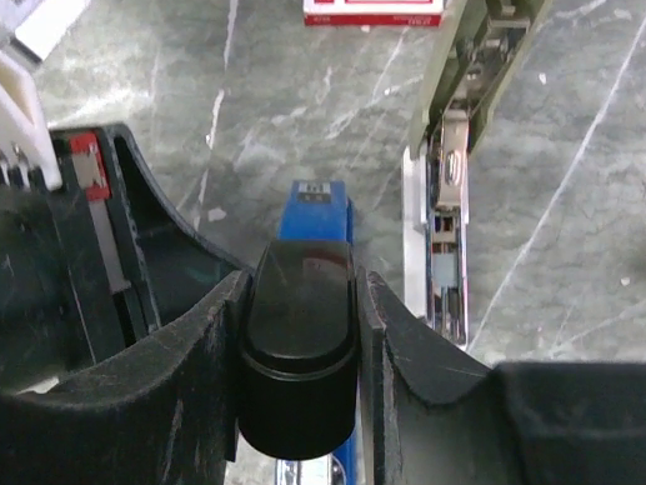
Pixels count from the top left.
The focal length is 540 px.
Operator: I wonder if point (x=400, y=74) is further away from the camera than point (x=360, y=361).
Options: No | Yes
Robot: Yes
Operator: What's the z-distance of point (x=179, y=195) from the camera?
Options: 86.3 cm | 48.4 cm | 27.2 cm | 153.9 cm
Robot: 27.2 cm
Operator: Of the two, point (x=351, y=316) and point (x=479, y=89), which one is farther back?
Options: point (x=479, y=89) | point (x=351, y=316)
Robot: point (x=479, y=89)
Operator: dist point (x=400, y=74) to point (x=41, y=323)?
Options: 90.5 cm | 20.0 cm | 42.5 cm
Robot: 20.0 cm
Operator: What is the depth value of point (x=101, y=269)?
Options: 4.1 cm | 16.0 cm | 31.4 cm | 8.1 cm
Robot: 16.0 cm
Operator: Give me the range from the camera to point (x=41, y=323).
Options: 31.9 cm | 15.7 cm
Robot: 15.7 cm
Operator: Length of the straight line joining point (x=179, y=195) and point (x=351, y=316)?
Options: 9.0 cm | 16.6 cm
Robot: 16.6 cm
